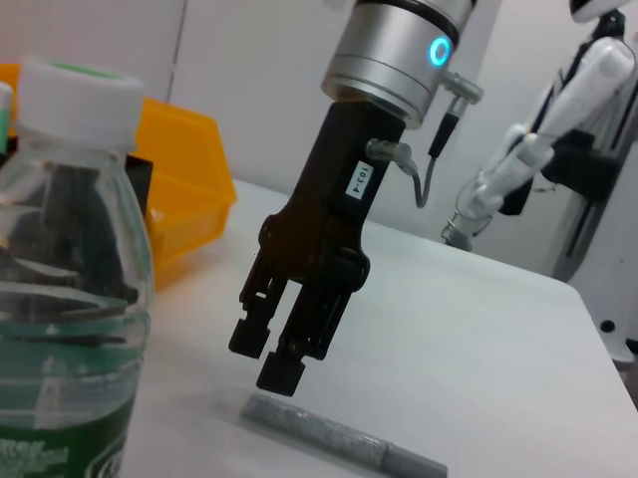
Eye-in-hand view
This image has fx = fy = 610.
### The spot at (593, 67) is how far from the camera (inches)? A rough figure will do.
69 in

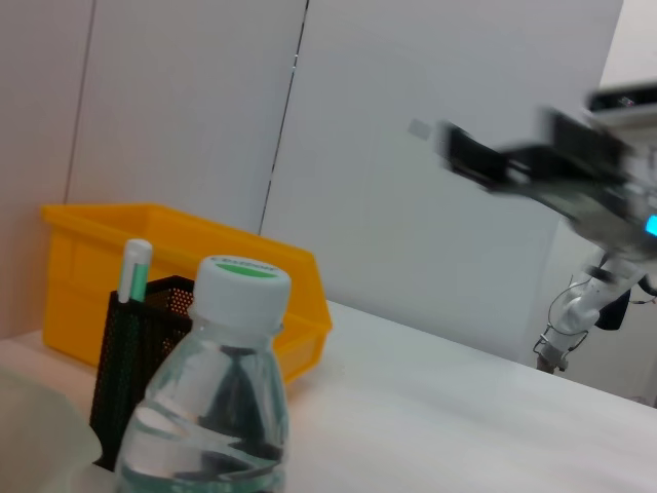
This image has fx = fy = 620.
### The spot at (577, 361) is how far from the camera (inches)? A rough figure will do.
95 in

